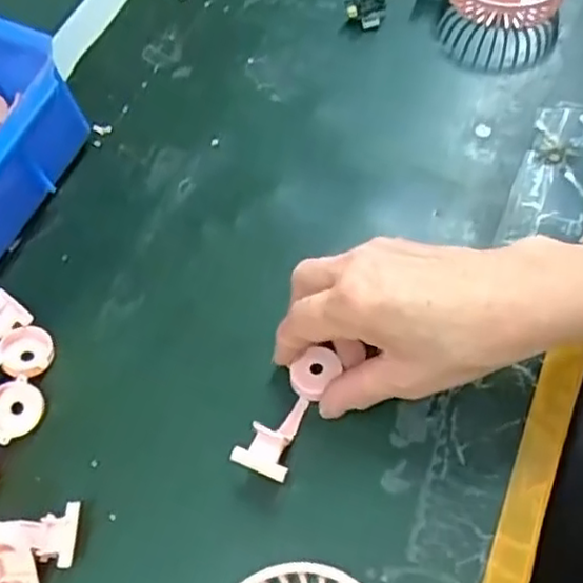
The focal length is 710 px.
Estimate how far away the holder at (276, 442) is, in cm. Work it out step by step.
Edges: (323, 345), (256, 473)
Actual span ≈ 7.6 cm
Span in pixels = sqrt((323 - 256)^2 + (473 - 345)^2) = 144 px
Distance from the camera = focal length * actual span / span in pixels = 710 * 7.6 / 144 = 37.5 cm
